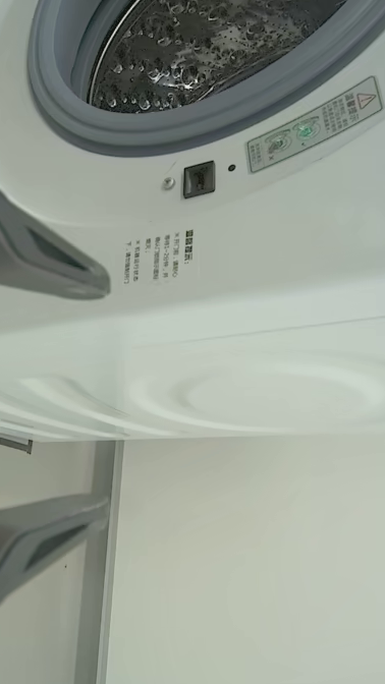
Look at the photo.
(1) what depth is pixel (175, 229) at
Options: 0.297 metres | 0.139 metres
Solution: 0.297 metres
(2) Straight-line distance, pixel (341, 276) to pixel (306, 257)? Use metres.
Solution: 0.020 metres
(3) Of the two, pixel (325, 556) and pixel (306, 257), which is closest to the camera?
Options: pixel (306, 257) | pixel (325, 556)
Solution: pixel (306, 257)
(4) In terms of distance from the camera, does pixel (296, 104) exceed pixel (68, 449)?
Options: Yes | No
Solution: No
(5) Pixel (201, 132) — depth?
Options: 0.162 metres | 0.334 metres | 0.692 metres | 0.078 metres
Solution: 0.334 metres
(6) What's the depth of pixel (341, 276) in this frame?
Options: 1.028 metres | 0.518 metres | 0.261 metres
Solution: 0.261 metres
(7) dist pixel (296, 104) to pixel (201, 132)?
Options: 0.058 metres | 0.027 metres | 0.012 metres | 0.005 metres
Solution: 0.058 metres
